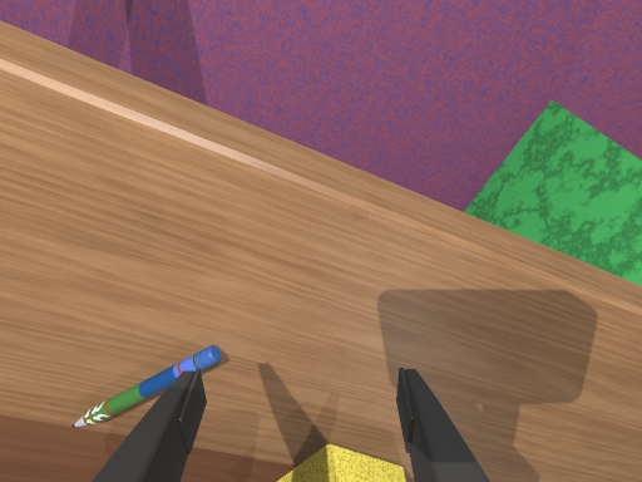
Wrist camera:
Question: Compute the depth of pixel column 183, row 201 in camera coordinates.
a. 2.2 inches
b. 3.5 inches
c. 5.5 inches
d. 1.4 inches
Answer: c. 5.5 inches

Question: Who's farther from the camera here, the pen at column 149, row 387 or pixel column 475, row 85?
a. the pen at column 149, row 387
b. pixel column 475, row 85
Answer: b. pixel column 475, row 85

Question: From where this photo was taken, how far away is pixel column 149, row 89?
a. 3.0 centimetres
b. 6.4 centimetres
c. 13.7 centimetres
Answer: c. 13.7 centimetres

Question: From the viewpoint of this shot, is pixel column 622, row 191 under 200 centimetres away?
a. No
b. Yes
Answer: b. Yes

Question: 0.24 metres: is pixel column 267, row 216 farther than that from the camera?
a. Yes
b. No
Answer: b. No

